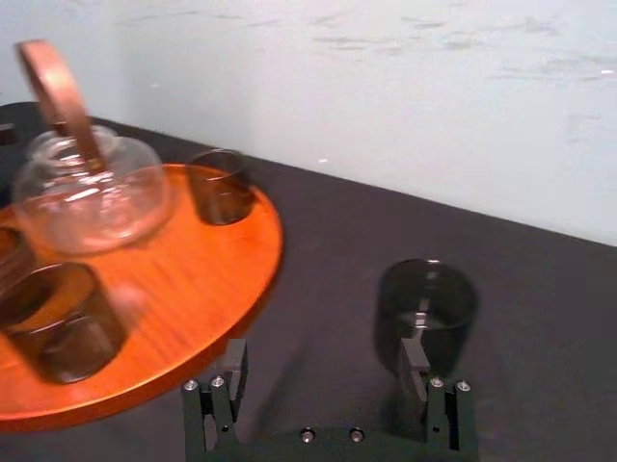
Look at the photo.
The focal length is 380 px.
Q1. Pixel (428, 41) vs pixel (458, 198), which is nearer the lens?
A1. pixel (428, 41)

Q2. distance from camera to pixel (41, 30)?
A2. 65cm

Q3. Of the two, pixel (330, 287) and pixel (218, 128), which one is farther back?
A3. pixel (218, 128)

